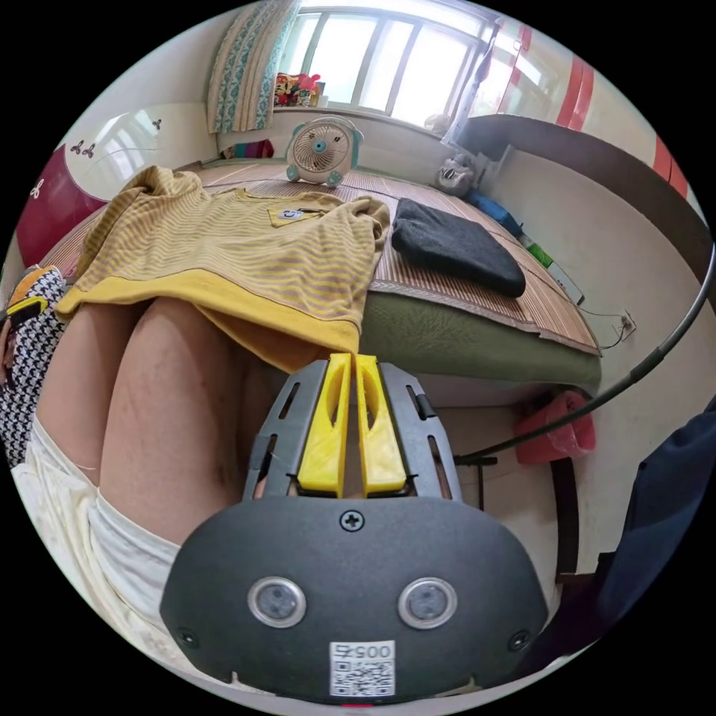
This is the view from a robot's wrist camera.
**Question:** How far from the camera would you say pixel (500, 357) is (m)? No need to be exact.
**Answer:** I'd estimate 0.42 m.

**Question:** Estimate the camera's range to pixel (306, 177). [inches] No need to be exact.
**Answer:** 27 in, roughly.

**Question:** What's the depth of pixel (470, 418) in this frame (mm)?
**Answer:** 897 mm from the camera.

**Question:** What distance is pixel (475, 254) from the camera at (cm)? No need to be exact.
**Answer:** That's 45 cm.

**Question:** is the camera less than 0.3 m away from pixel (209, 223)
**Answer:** nope

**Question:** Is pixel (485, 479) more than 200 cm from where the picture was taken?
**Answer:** nope

